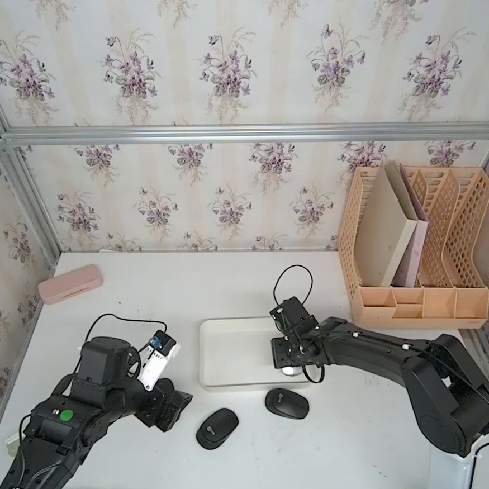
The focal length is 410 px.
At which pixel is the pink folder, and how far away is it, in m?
(408, 275), 1.006 m
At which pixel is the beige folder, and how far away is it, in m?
(385, 222), 1.009 m
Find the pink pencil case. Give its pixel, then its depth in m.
(61, 286), 1.115 m
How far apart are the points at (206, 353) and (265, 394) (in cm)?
17.9
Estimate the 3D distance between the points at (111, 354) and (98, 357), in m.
0.020
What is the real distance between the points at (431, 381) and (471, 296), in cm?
63.8
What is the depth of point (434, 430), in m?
0.525
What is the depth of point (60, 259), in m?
1.217
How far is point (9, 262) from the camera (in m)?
1.038
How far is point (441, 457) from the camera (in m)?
0.561
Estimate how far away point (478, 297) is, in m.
1.044
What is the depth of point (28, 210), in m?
1.101
